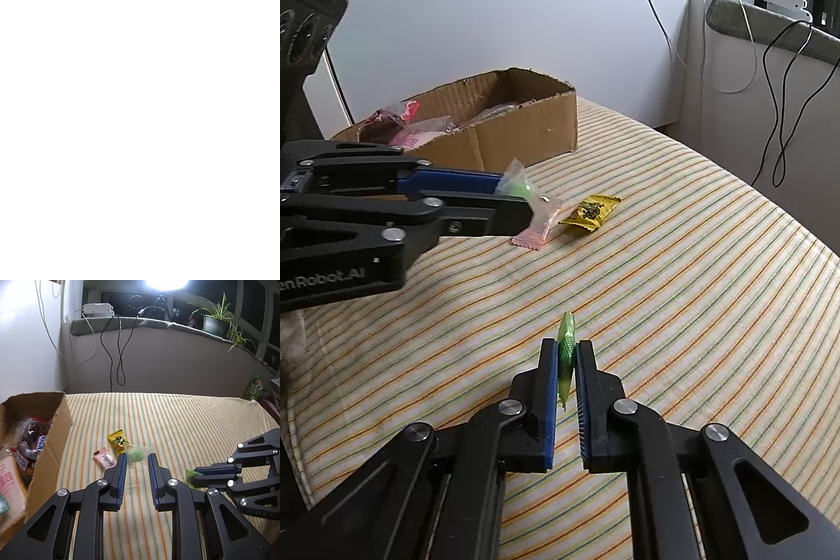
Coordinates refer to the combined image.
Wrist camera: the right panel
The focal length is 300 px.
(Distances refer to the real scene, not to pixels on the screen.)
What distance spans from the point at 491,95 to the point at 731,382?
0.400 metres

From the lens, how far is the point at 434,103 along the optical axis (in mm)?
300

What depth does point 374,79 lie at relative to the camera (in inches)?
9.52

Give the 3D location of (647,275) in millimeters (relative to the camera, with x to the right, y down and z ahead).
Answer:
(54, -2, 179)

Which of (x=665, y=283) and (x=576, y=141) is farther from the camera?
(x=576, y=141)

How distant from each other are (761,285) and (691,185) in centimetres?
10.7

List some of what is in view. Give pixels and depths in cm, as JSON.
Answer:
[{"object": "flat green packet", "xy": [566, 350], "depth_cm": 11.7}]

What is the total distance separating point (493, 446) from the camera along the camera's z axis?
64mm

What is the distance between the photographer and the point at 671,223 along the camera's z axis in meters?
0.204

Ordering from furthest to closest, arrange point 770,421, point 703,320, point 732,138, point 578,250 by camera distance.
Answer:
point 732,138
point 578,250
point 703,320
point 770,421

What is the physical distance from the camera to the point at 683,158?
0.834 ft

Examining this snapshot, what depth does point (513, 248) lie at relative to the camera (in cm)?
20.1

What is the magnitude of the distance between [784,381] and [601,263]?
0.449ft

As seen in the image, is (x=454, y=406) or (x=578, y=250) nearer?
(x=454, y=406)

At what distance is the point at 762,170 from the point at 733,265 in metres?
0.443

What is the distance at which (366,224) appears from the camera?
8.2 centimetres

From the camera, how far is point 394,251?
0.248ft

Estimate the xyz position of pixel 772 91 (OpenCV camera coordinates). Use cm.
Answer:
(37.3, -32.7, 34.4)
